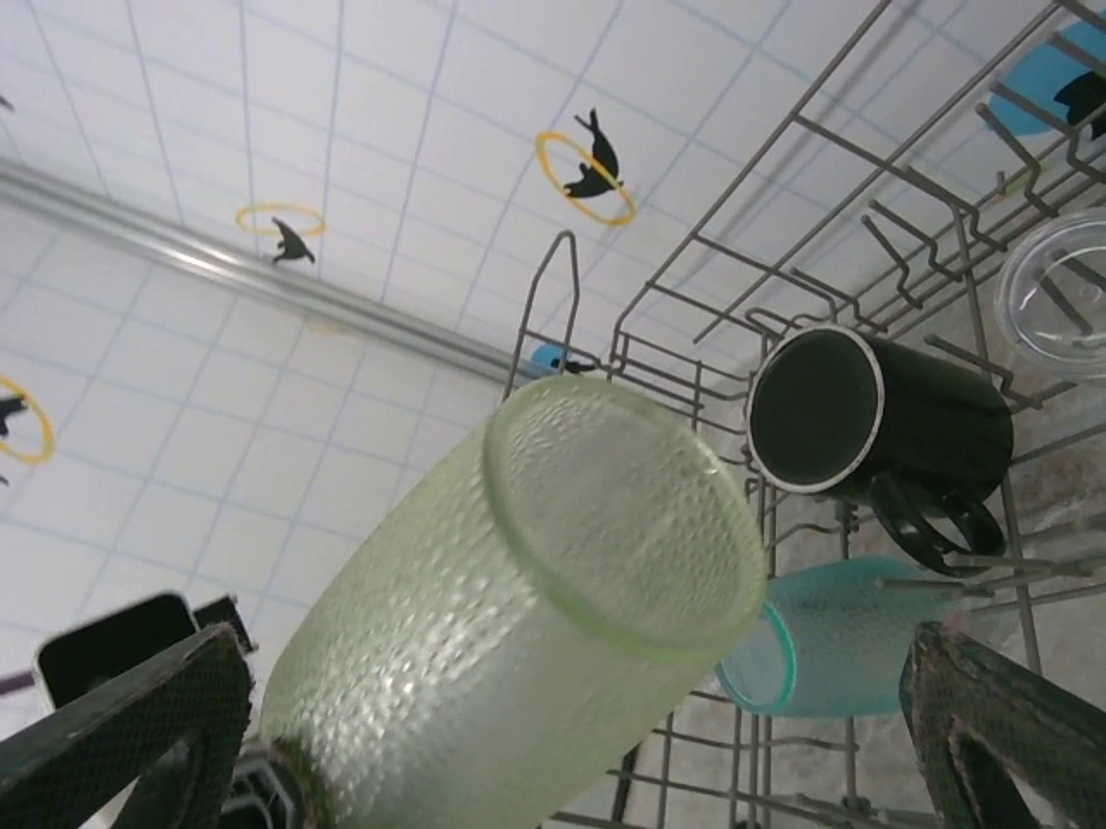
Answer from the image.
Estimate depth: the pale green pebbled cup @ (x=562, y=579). 104 mm
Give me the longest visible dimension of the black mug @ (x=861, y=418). 120 mm
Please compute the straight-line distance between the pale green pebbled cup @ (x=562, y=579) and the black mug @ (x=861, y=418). 224 mm
